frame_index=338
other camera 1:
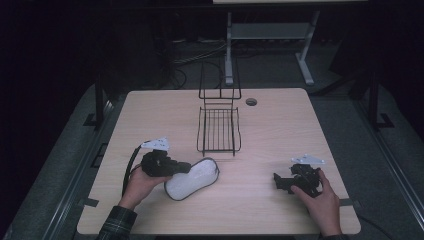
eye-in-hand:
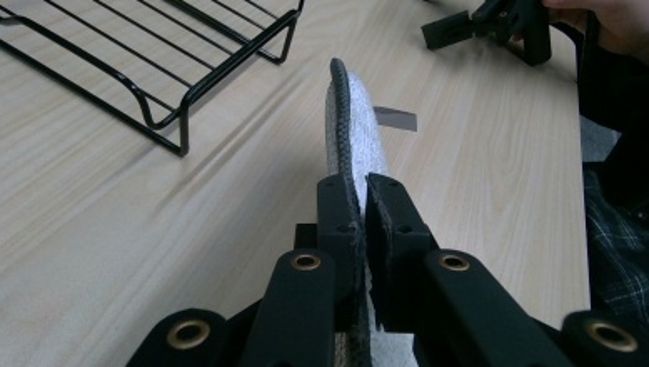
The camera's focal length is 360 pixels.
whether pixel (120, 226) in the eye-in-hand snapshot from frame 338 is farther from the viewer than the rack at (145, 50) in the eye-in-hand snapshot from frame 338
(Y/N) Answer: N
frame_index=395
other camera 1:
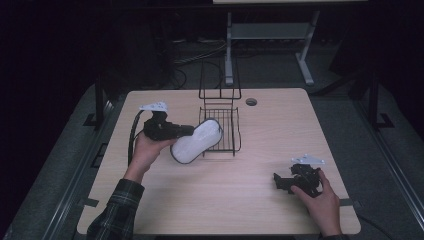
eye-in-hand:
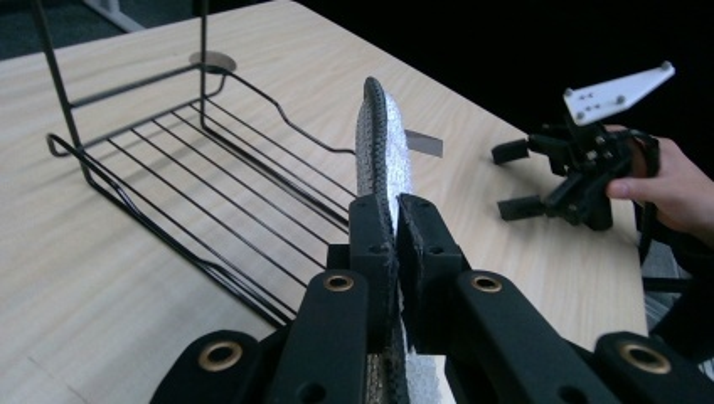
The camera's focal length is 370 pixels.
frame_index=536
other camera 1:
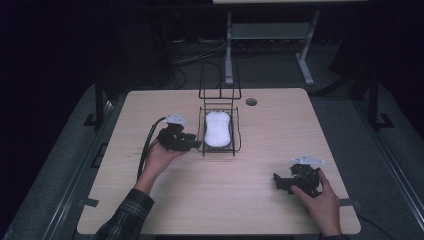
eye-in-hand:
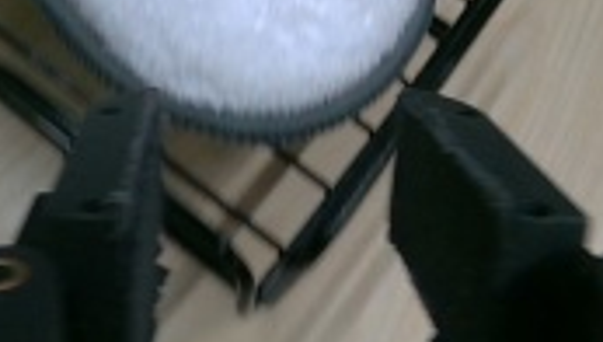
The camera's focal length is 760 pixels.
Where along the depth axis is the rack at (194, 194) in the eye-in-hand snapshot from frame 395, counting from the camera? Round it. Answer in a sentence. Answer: The rack at (194, 194) in the eye-in-hand snapshot from frame 395 appears at a camera distance of 11 inches.
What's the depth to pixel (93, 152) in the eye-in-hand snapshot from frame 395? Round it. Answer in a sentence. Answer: The depth at pixel (93, 152) in the eye-in-hand snapshot from frame 395 is 11 inches.
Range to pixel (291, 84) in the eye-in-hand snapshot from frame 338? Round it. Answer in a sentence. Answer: In camera coordinates, pixel (291, 84) in the eye-in-hand snapshot from frame 338 has a depth of 10 inches.
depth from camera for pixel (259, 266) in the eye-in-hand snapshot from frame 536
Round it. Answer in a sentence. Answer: Relative to the camera, pixel (259, 266) in the eye-in-hand snapshot from frame 536 sits at a depth of 7 inches.
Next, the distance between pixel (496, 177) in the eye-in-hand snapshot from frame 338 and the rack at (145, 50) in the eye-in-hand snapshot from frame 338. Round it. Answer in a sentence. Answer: In the real scene, pixel (496, 177) in the eye-in-hand snapshot from frame 338 and the rack at (145, 50) in the eye-in-hand snapshot from frame 338 are separated by 10 inches, point to point.
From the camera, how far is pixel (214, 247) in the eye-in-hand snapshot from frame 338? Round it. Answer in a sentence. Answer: Pixel (214, 247) in the eye-in-hand snapshot from frame 338 lies at roughly 7 inches from the camera.
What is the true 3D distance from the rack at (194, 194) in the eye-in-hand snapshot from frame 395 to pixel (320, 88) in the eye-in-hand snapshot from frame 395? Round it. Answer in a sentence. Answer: The segment joining the rack at (194, 194) in the eye-in-hand snapshot from frame 395 and pixel (320, 88) in the eye-in-hand snapshot from frame 395 has a length of 9 inches.
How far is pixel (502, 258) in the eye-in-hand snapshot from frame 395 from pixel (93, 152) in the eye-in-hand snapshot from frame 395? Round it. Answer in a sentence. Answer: The 3D distance between pixel (502, 258) in the eye-in-hand snapshot from frame 395 and pixel (93, 152) in the eye-in-hand snapshot from frame 395 comes to 14 inches.
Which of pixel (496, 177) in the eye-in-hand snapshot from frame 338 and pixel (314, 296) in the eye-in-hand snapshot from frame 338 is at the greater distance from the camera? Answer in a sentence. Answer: Comparing pixel (314, 296) in the eye-in-hand snapshot from frame 338 and pixel (496, 177) in the eye-in-hand snapshot from frame 338, the more distant object is pixel (496, 177) in the eye-in-hand snapshot from frame 338.
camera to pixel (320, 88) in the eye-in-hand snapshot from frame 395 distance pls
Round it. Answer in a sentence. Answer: Pixel (320, 88) in the eye-in-hand snapshot from frame 395 has a depth from the camera of 17 inches.
